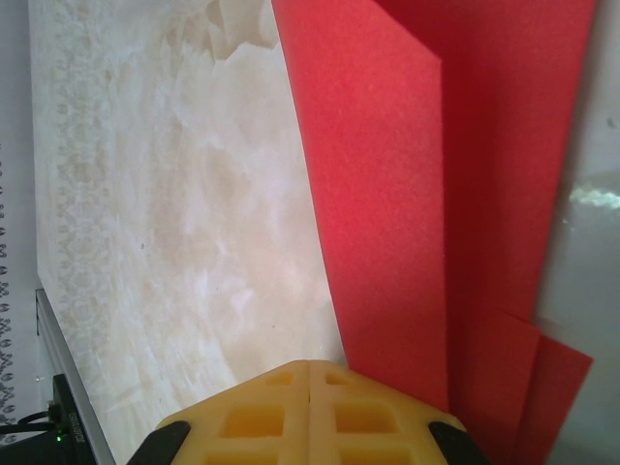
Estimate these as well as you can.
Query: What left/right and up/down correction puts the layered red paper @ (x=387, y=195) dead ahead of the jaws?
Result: Right: 1.4cm / up: 4.8cm.
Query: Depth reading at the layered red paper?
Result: 7.1cm.
